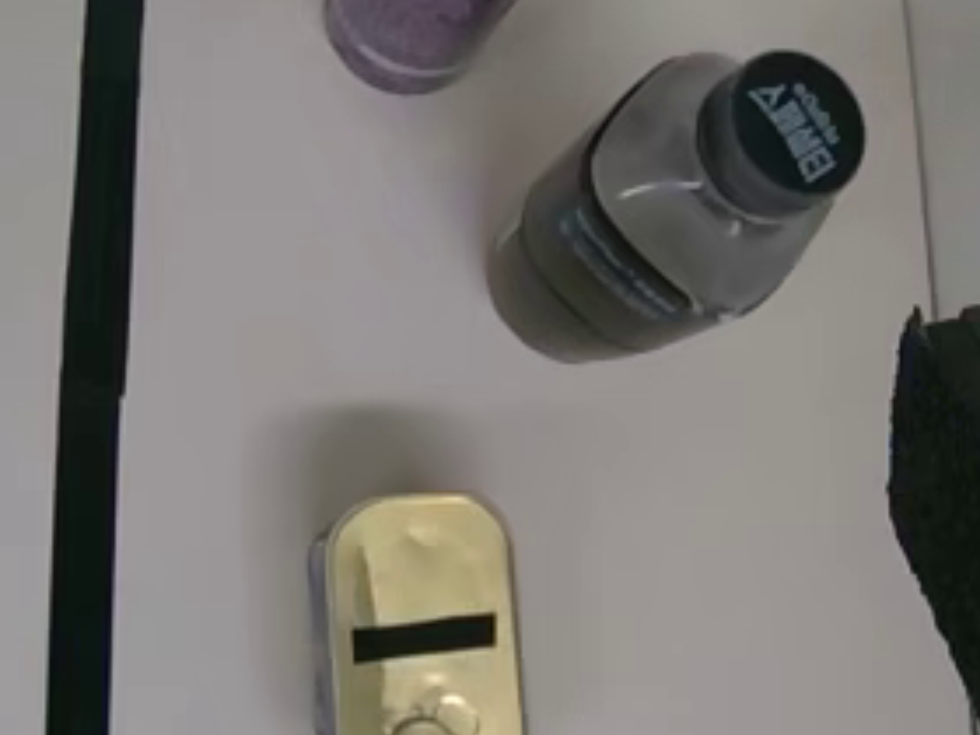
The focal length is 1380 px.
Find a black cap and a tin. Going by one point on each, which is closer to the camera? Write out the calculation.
Black cap: at (782, 110), depth ≈ 34.0 cm
Tin: at (418, 684), depth ≈ 39.5 cm
Comparison: 34.0 < 39.5
Closer to the camera: black cap
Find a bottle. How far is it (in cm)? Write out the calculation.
Pixel: (680, 211)
Edges: (599, 125), (764, 297)
Size in pixels = √((764 - 599)² + (297 - 125)²) = 238 px
Real size ≈ 6.4 cm
Depth = focal length · real size / size in pixels = 1380 · 6.4 / 238 = 37.1 cm
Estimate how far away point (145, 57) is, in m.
0.460
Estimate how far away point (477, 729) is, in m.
0.396
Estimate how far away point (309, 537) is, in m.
0.439
